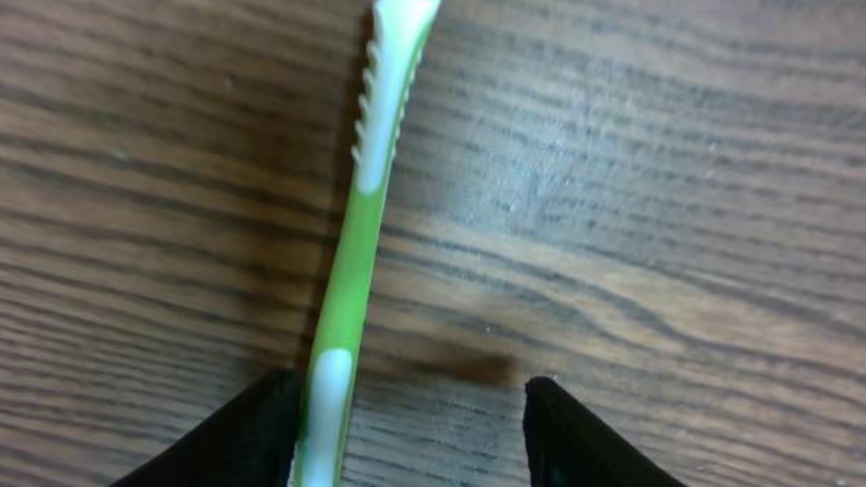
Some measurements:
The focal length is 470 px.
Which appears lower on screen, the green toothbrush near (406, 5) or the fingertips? The fingertips.
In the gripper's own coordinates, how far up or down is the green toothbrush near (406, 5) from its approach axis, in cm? Up 7 centimetres.
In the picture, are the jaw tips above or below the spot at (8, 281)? Below.
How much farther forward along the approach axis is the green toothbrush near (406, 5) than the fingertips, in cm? Approx. 3 centimetres.
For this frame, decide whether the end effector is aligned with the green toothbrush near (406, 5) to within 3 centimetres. No.
